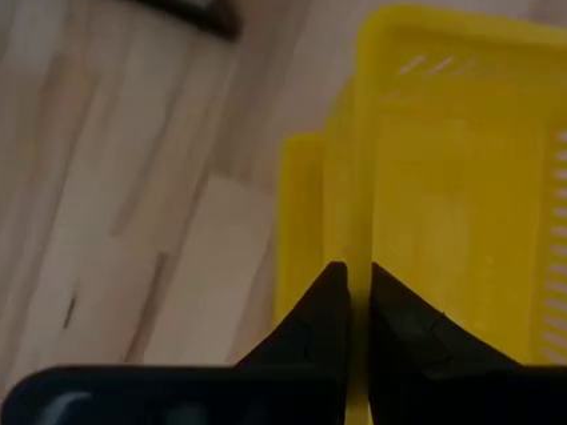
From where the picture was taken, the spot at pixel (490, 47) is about 10.1 cm away.
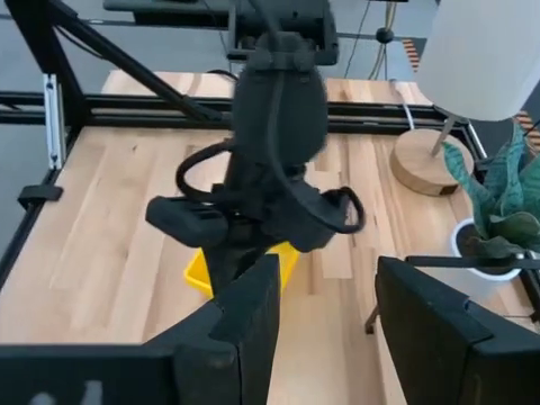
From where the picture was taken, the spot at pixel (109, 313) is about 48.2 cm away.
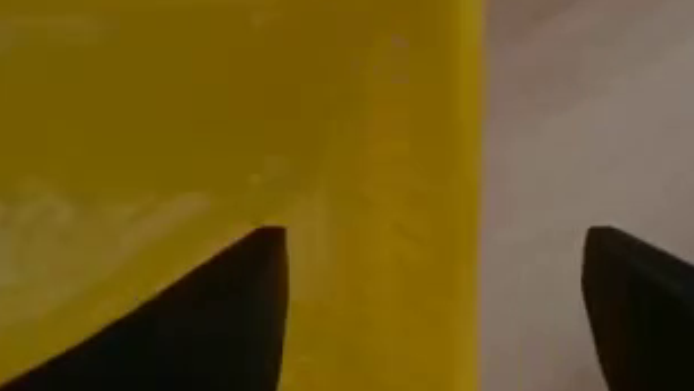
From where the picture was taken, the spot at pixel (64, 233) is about 17.8 cm away.
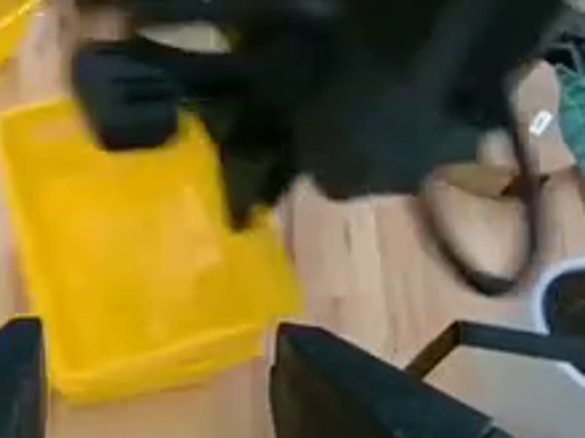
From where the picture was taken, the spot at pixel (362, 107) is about 29.4 cm away.
